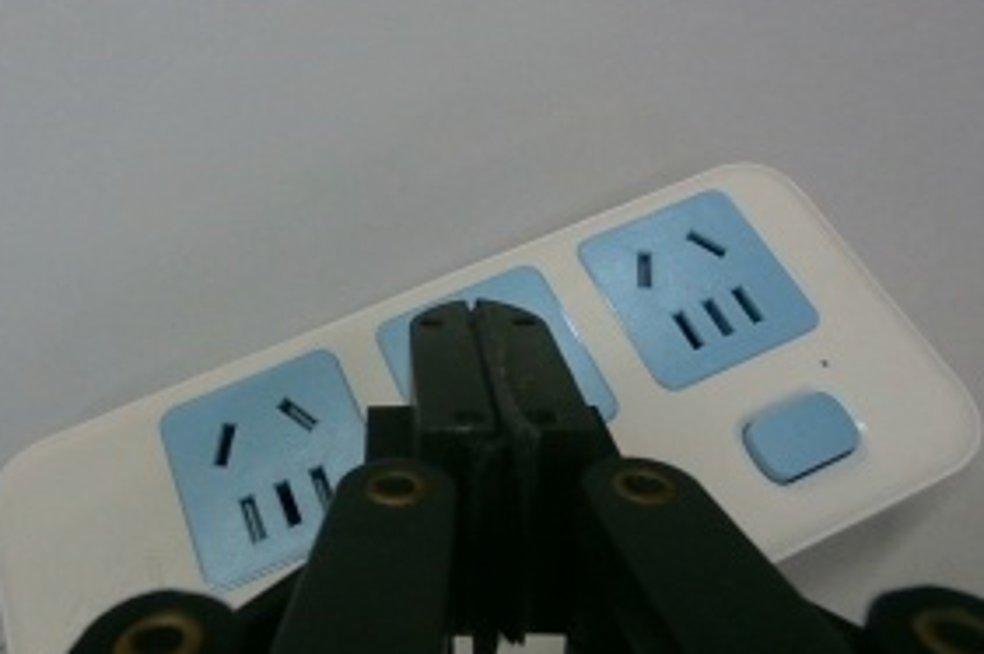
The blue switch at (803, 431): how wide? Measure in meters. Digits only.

0.012

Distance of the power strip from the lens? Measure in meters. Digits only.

0.138

